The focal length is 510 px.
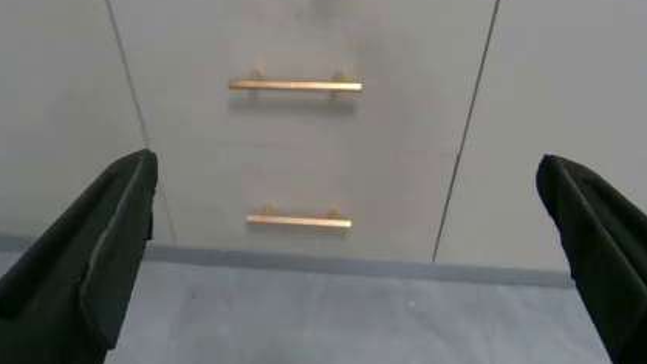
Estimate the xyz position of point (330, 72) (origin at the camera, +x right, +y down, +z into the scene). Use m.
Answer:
(0.008, -0.131, 0.601)

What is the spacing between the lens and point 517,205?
2.512ft

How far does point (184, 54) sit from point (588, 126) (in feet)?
1.678

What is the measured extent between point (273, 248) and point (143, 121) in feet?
1.036

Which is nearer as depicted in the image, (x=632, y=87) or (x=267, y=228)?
(x=632, y=87)

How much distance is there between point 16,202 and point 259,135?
1.470 ft

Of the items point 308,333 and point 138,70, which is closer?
point 138,70

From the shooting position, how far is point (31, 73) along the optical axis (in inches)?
24.18

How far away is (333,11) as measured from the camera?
54.6 centimetres

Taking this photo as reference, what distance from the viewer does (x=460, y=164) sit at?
0.709 metres

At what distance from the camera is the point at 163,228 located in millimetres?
838

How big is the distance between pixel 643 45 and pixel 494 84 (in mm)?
161

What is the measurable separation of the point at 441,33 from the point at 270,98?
0.217 metres

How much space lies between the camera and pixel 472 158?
0.698m

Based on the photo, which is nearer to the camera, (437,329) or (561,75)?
(561,75)

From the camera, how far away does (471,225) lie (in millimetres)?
805

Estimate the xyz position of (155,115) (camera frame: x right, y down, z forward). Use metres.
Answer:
(-0.219, -0.087, 0.652)

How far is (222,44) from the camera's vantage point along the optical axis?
0.575 meters

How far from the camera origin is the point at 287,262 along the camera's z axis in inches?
35.29

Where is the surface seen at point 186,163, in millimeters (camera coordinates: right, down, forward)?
(-195, -26, 714)

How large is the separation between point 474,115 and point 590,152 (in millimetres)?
178
